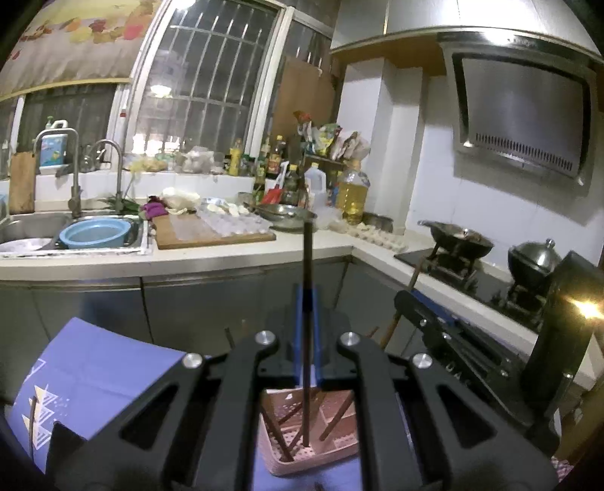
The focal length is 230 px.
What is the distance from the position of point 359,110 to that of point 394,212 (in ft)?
1.990

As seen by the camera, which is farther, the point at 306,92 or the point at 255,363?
the point at 306,92

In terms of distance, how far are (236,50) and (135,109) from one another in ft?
2.229

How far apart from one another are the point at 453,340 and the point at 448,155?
123.8 cm

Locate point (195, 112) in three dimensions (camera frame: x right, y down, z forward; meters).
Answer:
(-0.593, -0.677, 1.014)

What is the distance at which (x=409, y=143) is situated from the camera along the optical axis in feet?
3.580

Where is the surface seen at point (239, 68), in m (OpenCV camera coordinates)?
(-0.390, -0.992, 1.049)

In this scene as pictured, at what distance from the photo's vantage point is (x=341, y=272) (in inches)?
36.42

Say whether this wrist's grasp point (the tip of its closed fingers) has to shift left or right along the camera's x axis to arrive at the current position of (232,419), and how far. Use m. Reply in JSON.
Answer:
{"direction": "left", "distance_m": 0.018}

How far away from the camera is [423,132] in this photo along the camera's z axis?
1093mm

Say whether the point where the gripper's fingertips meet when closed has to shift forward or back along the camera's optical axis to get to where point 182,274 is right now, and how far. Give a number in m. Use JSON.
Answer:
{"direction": "forward", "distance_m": 0.410}

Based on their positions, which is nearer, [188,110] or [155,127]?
[155,127]

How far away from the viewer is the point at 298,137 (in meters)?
1.102

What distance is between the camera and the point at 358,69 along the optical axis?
1.116 m

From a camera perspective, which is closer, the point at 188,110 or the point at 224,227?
the point at 224,227

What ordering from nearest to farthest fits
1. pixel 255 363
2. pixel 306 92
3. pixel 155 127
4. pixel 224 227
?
pixel 255 363 → pixel 224 227 → pixel 155 127 → pixel 306 92

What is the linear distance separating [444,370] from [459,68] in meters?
1.129

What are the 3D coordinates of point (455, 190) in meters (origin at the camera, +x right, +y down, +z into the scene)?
(0.769, -0.248, 1.005)

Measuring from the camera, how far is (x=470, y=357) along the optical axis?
8.1 cm

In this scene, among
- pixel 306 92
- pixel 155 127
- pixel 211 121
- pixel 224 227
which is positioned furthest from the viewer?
pixel 306 92

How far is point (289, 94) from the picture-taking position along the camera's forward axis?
3.733 feet

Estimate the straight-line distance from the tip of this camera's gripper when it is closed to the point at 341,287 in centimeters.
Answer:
85.7

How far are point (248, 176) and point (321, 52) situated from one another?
107.7 cm

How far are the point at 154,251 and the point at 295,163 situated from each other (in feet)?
2.613

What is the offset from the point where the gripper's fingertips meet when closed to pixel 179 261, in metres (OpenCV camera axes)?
(-0.313, 0.020, 0.387)

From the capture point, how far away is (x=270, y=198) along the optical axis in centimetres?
108.9

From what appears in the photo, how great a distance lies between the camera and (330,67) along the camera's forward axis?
1.235 m
